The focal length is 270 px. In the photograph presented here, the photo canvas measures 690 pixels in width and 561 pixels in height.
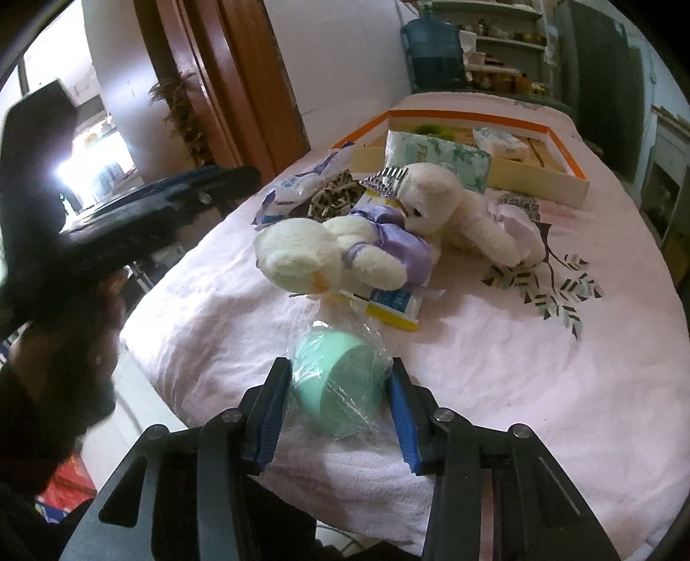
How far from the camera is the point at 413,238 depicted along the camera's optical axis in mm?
140

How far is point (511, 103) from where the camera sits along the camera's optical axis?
0.51 meters

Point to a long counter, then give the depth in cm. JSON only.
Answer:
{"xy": [539, 389], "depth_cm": 10.1}

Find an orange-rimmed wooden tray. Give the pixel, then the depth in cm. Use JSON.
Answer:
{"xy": [539, 179], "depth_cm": 19.0}

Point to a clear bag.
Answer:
(337, 380)

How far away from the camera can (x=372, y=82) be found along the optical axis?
58.1cm

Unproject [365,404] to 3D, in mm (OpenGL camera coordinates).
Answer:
(10, -42, -97)

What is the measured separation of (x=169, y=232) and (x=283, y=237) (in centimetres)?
5.1

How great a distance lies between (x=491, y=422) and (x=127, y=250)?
171 millimetres

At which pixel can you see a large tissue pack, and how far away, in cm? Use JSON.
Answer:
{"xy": [436, 158], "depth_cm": 16.3}

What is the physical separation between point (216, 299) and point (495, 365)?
0.20 meters

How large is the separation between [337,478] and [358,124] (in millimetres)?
671

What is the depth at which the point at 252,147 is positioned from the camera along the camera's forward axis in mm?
350

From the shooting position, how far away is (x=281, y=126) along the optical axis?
343 millimetres

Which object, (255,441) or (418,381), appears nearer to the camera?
(255,441)

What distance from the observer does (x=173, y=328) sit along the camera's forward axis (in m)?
0.19

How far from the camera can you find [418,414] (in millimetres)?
77

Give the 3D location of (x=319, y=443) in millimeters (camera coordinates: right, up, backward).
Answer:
(-9, -66, -105)

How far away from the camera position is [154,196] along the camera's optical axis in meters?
0.09

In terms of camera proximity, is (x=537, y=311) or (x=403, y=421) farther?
(x=537, y=311)

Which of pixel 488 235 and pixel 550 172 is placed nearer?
pixel 488 235
